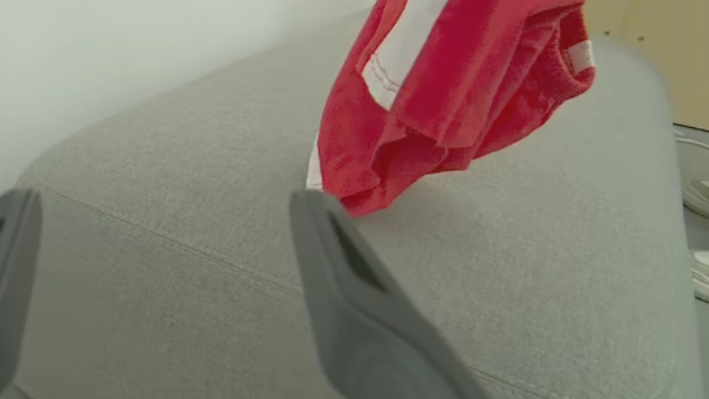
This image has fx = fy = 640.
1. I'd like to know which is nearer the camera: point (4, 170) or point (77, 308).
1. point (77, 308) 2. point (4, 170)
1.
2. I'd like to know which is nearer the camera: point (121, 79) or point (644, 42).
1. point (644, 42) 2. point (121, 79)
2.
3. I'd like to know which is nearer the camera: point (683, 9) or point (622, 175).
1. point (683, 9) 2. point (622, 175)
2.
4. Distance of point (700, 245) from the lens?
1. 133 cm 2. 271 cm
1.
5. How much is the distance from point (622, 175) to point (121, 79)?
1. 64 cm 2. 140 cm
1.
